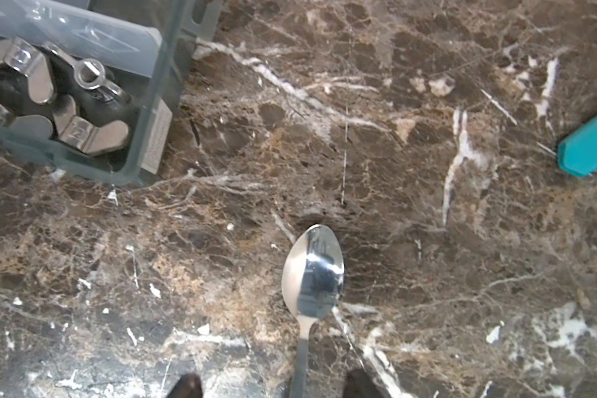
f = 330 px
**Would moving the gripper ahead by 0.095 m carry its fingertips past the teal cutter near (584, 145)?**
No

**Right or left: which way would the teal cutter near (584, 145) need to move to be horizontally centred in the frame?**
Left

